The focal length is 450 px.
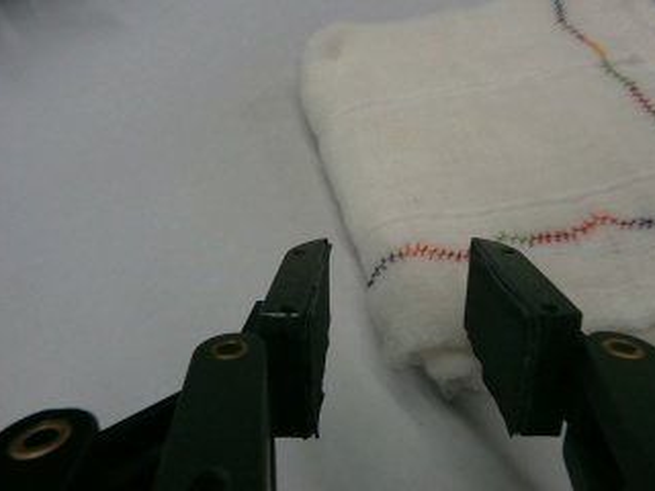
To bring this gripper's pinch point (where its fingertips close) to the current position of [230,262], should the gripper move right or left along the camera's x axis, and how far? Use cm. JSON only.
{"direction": "left", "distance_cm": 5.1}

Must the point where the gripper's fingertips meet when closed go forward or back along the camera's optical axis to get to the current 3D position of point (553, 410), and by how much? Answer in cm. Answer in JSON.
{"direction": "back", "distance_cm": 4.2}

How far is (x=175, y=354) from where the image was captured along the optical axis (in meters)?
0.145

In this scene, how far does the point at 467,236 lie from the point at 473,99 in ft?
0.213

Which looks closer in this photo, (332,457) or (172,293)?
(332,457)

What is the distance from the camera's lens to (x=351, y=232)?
0.130 metres

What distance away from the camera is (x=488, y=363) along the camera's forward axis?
0.082 m

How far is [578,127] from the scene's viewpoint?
0.137 m

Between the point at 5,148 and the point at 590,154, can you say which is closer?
the point at 590,154

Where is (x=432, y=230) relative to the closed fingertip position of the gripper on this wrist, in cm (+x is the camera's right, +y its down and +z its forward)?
(1.1, -1.3, 0.7)

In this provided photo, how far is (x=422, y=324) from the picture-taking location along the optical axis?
0.098 metres

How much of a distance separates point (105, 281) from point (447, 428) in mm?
127

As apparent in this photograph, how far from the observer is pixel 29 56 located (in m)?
0.252

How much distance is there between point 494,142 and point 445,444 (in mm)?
93

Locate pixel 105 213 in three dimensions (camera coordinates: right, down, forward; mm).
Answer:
(-88, -13, 182)

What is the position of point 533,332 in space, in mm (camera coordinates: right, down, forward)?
(32, 14, 67)

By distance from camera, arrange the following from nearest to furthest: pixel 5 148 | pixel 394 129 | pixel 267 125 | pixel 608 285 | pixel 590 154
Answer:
pixel 608 285 → pixel 590 154 → pixel 394 129 → pixel 267 125 → pixel 5 148

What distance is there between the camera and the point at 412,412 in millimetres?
121

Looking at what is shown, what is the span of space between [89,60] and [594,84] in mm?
239

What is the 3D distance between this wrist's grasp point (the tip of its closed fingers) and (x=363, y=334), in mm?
31

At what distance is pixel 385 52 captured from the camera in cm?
17.5

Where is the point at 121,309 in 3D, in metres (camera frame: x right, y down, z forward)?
(-0.070, 0.022, 0.158)

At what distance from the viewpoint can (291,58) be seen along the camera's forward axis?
208 mm

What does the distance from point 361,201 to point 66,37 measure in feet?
0.727

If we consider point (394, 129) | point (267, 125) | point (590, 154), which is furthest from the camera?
point (267, 125)

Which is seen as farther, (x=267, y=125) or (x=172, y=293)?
(x=267, y=125)
